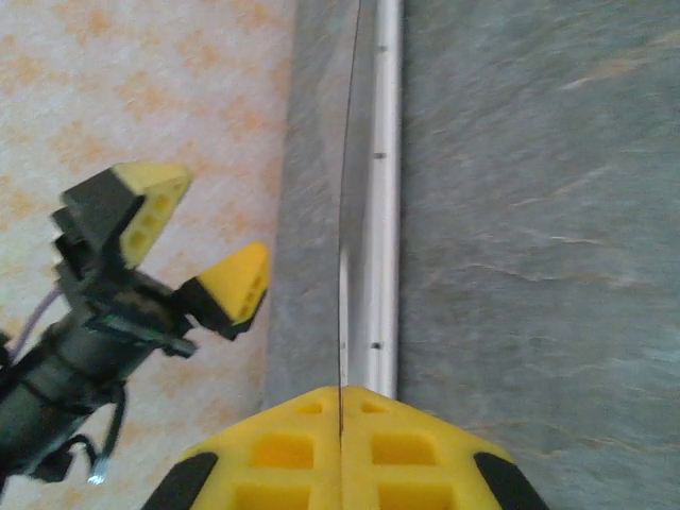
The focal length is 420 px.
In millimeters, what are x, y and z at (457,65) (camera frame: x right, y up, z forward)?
(76, 126, 279)

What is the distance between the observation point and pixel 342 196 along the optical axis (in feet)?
1.271

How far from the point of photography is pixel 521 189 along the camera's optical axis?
0.235 metres

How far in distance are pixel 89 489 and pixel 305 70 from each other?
0.582 meters

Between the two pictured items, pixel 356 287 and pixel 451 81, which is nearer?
pixel 451 81

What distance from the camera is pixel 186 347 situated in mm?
288

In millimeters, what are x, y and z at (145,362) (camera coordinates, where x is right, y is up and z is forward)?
(-260, -145, 538)

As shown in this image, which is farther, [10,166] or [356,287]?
[10,166]

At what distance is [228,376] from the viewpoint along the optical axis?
601 mm

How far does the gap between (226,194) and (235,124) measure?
9.5 cm

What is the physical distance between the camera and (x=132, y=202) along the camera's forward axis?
0.700 ft

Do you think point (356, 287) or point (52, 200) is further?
point (52, 200)

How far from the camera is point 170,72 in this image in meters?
0.512

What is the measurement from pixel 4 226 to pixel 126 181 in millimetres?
336

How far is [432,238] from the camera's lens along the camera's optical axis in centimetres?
29.2

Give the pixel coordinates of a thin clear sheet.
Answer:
[344,288]

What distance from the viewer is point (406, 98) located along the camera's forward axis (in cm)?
32.1

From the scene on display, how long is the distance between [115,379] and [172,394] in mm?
336
